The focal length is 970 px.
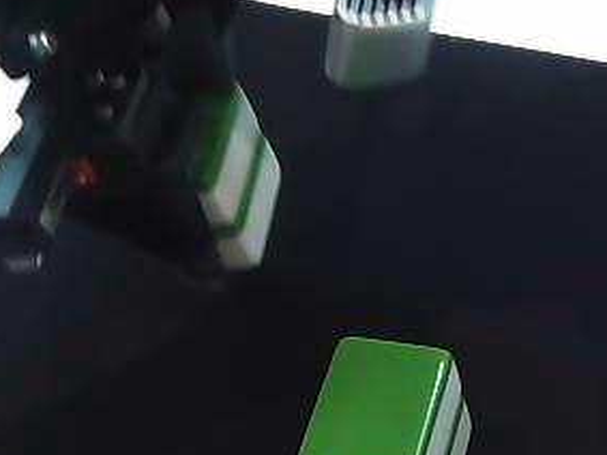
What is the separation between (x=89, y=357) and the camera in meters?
0.367

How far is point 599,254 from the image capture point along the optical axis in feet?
1.097

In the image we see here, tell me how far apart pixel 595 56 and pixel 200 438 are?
208 mm

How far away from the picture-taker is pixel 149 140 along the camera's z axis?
24.7 centimetres

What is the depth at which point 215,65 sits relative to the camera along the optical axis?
0.984ft

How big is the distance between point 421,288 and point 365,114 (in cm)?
9.1

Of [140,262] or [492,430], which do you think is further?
[140,262]

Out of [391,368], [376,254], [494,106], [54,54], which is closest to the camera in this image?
[54,54]

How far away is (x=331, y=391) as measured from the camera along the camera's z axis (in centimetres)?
27.8

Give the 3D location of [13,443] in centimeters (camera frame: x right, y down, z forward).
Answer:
(-10.8, 8.1, 35.1)

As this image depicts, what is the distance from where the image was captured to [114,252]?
0.398m

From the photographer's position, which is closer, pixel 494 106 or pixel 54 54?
pixel 54 54

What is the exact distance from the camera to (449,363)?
0.899 ft

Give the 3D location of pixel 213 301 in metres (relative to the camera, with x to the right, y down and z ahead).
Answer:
(-0.034, 0.028, 0.366)

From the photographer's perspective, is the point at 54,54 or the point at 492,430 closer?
the point at 54,54

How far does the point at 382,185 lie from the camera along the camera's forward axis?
379 mm

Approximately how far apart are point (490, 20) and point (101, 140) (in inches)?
9.10

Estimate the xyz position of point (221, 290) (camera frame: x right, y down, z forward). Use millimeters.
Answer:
(-31, 24, 369)

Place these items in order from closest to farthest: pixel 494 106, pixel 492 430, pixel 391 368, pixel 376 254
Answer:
1. pixel 391 368
2. pixel 492 430
3. pixel 376 254
4. pixel 494 106

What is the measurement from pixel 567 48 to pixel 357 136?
86mm

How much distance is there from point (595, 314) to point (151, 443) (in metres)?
0.152

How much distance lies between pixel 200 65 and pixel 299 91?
5.25 inches

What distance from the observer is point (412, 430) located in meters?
0.262
